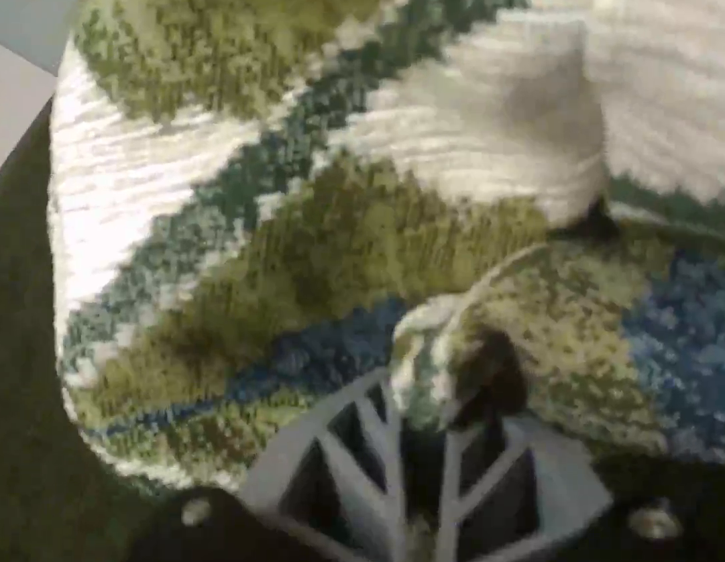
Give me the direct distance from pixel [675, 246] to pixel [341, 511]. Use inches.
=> 2.4 inches
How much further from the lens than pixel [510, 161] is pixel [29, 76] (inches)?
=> 34.4 inches
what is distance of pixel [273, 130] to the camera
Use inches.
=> 3.9 inches
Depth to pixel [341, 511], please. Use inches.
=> 3.7 inches
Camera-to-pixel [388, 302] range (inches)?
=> 4.4 inches
